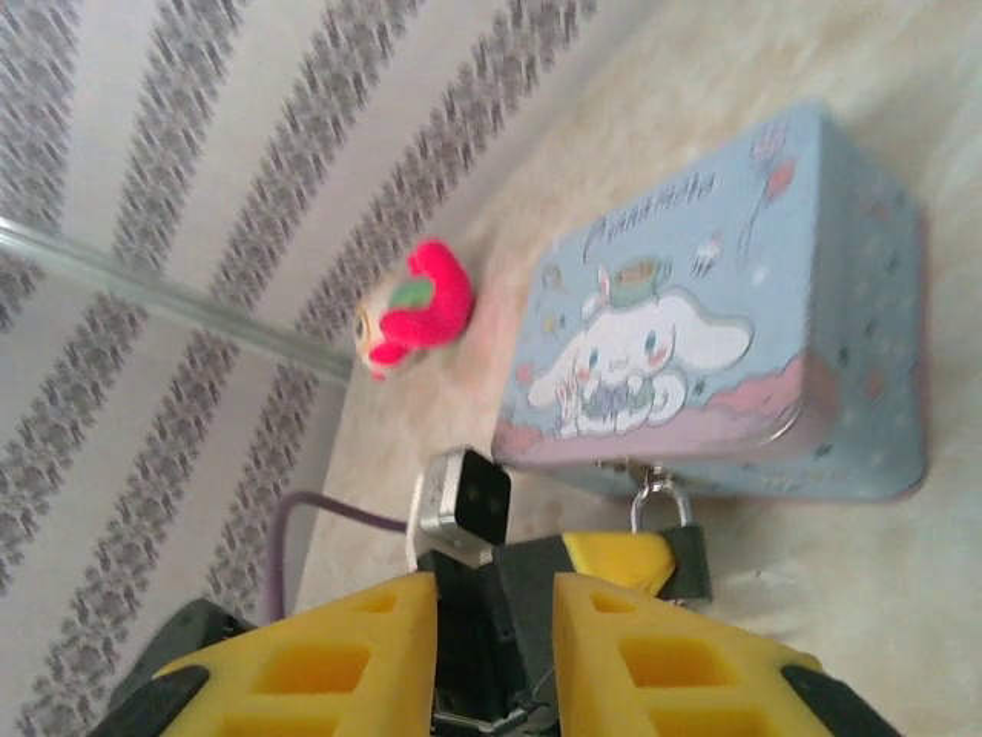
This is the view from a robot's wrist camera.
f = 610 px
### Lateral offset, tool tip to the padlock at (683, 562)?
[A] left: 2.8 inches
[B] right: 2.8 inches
B

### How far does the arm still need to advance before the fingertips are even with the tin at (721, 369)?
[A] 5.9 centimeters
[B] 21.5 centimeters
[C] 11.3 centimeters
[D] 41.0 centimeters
C

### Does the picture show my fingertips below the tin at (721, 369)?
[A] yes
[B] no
A

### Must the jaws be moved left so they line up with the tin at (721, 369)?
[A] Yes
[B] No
B

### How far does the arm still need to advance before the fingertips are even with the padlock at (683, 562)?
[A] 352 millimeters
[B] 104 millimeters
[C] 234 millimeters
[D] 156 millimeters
B

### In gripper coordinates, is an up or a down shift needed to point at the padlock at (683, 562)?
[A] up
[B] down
B

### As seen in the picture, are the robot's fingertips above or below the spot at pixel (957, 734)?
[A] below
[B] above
B

